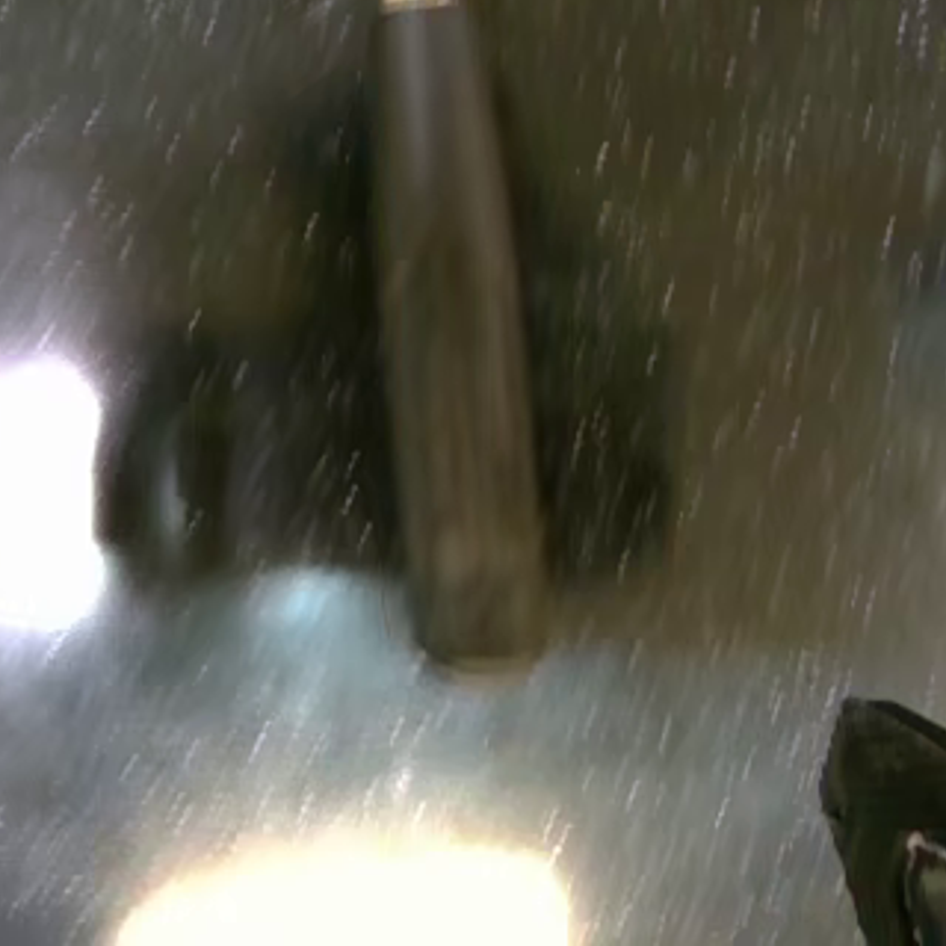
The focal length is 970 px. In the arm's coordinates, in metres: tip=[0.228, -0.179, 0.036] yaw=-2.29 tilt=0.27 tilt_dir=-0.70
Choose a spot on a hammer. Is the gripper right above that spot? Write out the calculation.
Hammer: pixel (450, 388)
Spot straight below the gripper: (379, 599)
Offset right in the image ≈ 0.008 m
Offset up in the image ≈ 0.031 m
Image right, in the arm's axes = (cos(yaw), sin(yaw)) = (cos(-2.29), sin(-2.29)) = (-0.659, -0.752)
Image up, in the arm's axes = (-sin(yaw), cos(yaw)) = (0.752, -0.659)
Move = offset right × image right + offset up × image up = 0.008 × (-0.659, -0.752) + 0.031 × (0.752, -0.659) = (0.018, -0.026) m
Goal = tip + move = (0.228, -0.179) + (0.018, -0.026) = (0.246, -0.205) m
Length of the move = √(0.018² + (-0.026)²) = 0.032 m
Lined up (within 0.02 m)? 0.032 ≥ 0.02, so no
